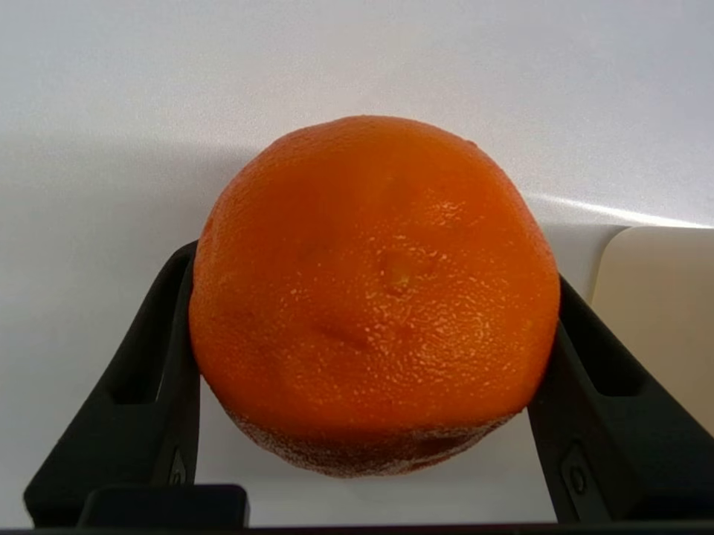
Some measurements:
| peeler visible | No |
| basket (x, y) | Not found |
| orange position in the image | (375, 298) |
